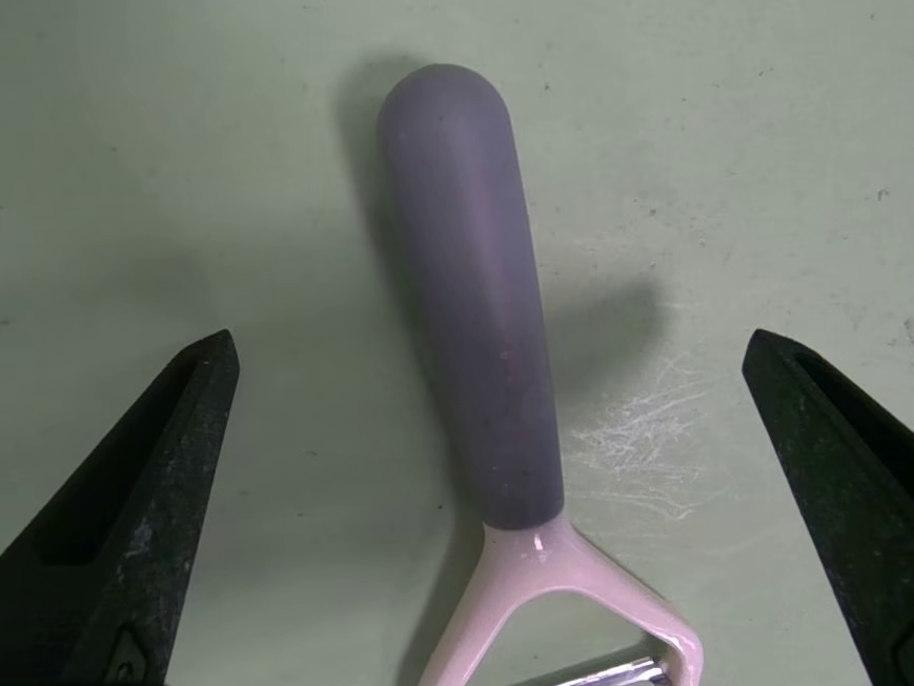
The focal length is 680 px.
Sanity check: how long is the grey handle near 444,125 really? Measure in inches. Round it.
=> I'd put the grey handle near 444,125 at 3 in.
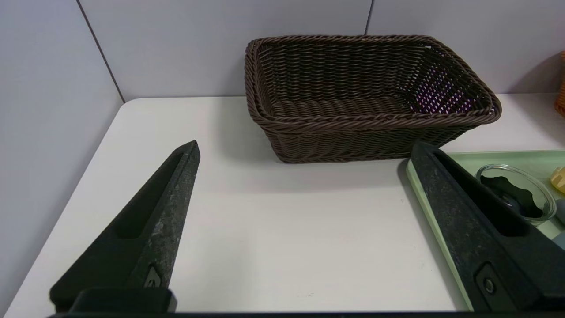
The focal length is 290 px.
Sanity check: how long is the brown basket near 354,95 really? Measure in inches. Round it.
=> I'd put the brown basket near 354,95 at 12 in.
